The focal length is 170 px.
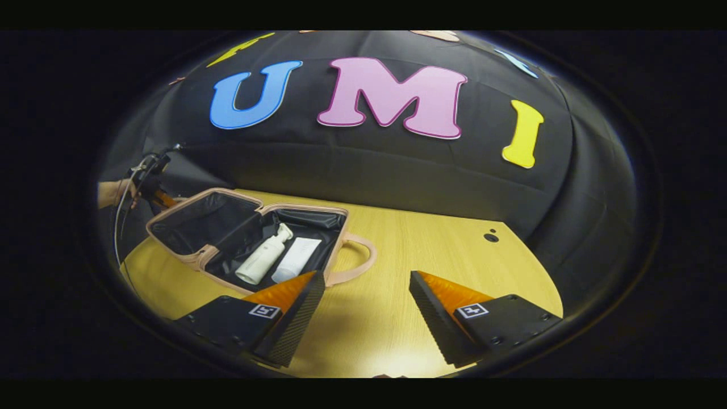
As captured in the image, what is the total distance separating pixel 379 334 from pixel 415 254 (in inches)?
9.24

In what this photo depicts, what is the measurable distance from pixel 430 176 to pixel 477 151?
0.611 ft

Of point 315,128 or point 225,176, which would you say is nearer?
point 315,128

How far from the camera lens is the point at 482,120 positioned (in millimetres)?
310

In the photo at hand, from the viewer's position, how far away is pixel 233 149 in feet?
1.394

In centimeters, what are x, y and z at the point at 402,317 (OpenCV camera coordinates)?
(6.4, 18.4, 22.8)

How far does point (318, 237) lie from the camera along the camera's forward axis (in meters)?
0.390

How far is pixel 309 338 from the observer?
0.172 m

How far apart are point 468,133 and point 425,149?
15.3 centimetres

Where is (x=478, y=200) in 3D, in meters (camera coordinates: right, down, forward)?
(0.404, -0.072, 0.500)

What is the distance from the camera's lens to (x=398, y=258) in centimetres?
36.6

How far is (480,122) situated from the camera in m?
0.317

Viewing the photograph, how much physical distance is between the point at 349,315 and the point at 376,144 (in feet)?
1.457

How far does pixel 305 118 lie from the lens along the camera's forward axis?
14.67 inches

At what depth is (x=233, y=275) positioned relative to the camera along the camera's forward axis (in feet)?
0.761

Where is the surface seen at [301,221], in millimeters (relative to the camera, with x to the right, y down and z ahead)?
(-157, 9, 414)

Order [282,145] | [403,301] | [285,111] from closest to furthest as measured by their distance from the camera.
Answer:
[403,301]
[285,111]
[282,145]

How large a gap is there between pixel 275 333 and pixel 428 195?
54.6cm

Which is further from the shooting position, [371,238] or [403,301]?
[371,238]

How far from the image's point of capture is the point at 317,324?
0.202 meters

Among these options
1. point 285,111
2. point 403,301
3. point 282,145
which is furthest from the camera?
point 282,145

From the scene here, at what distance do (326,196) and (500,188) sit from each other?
62.6 centimetres
